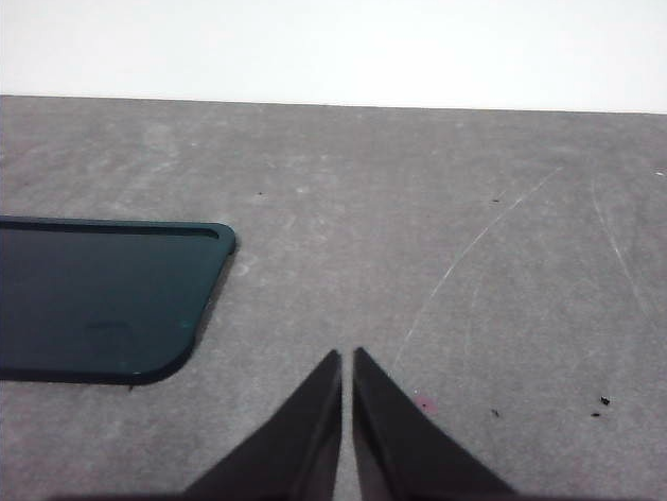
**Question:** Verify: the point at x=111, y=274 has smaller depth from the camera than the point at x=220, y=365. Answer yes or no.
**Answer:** No.

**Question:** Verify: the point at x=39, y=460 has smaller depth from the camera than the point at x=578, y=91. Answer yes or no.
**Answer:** Yes.

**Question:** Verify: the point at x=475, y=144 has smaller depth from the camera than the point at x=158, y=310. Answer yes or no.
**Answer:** No.

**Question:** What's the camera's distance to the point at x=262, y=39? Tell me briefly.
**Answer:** The camera is 63.7 centimeters from the point at x=262, y=39.

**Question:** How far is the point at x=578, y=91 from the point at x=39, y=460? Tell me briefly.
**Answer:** Somewhere around 70.9 centimeters.

